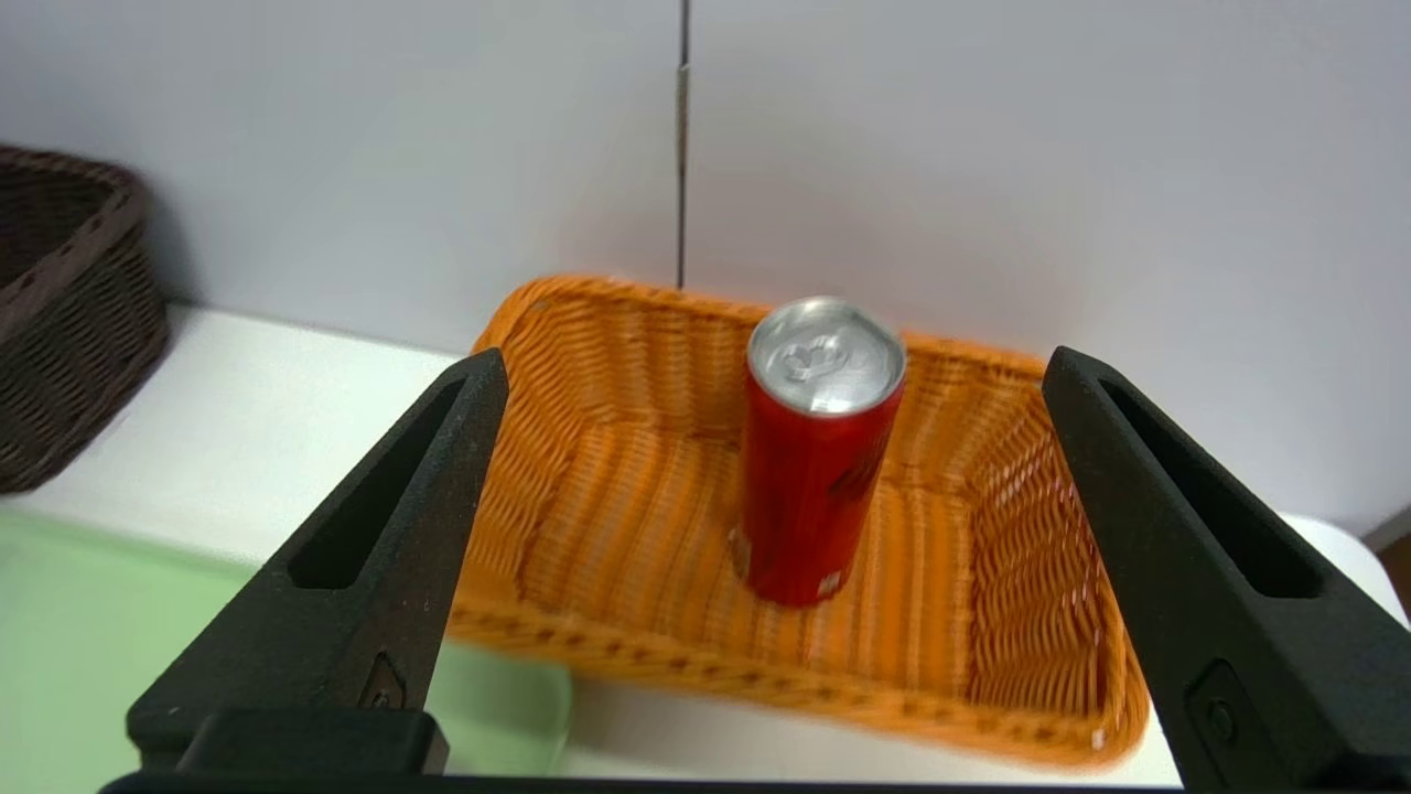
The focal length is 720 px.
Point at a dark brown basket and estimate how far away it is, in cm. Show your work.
Pixel: (81, 301)
Edges: (83, 160), (83, 446)
Span in pixels = 446 - 160 = 286 px
Real span ≈ 15.8 cm
Distance = focal length · real span / span in pixels = 720 · 15.8 / 286 = 39.8 cm
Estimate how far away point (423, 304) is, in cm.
43.6
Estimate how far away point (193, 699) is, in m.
0.061
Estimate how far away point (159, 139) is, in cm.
37.9
